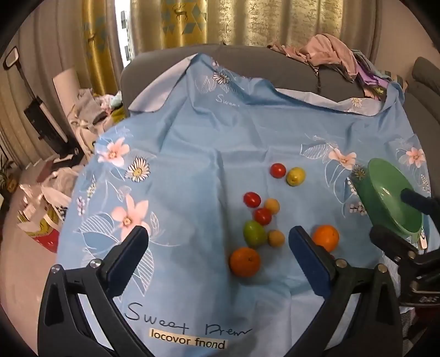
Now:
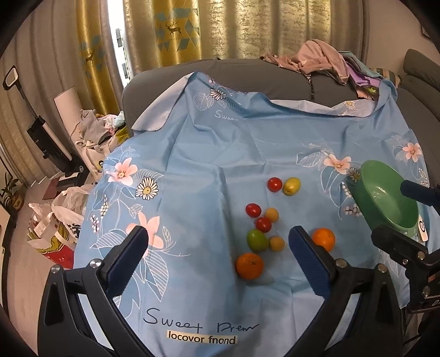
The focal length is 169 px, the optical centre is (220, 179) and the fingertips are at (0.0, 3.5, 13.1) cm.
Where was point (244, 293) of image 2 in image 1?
[237, 293]
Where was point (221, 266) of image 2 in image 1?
[213, 260]
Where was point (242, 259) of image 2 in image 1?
[237, 254]
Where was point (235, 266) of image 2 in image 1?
[229, 261]
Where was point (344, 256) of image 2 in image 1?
[345, 256]
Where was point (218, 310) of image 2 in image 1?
[207, 309]
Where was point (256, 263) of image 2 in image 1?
[252, 260]
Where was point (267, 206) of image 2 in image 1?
[268, 196]
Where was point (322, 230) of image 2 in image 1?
[326, 227]
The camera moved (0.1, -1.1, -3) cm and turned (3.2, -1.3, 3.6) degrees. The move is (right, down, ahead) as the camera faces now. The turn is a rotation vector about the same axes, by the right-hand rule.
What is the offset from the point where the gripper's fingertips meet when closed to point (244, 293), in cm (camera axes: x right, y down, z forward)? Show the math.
Match in image 1: (237, 293)
Lens distortion: too large to triangulate
Depth by eye ≈ 19.7 cm
Right of the camera ≈ 3.3 cm
Down from the camera ≈ 16.2 cm
Offset = (right, down, depth) − fingertips = (3.3, 16.2, 19.7) − (0.0, 3.5, 13.1) = (3.3, 12.7, 6.6) cm
Between the fingers? no
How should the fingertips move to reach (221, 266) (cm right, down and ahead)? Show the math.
Match in image 1: (213, 260)
Lens distortion: small
Without the rotation = (213, 260) rotated by (-3.2, 1.3, -3.6) degrees = (222, 272)
Shift in y = 272 − 266 = 6 px, too small to triangulate
Depth by eye ≈ 23.2 cm
Right of the camera ≈ 0.2 cm
Down from the camera ≈ 13.2 cm
Offset = (right, down, depth) − fingertips = (0.2, 13.2, 23.2) − (0.0, 3.5, 13.1) = (0.2, 9.7, 10.1) cm
Between the fingers? no
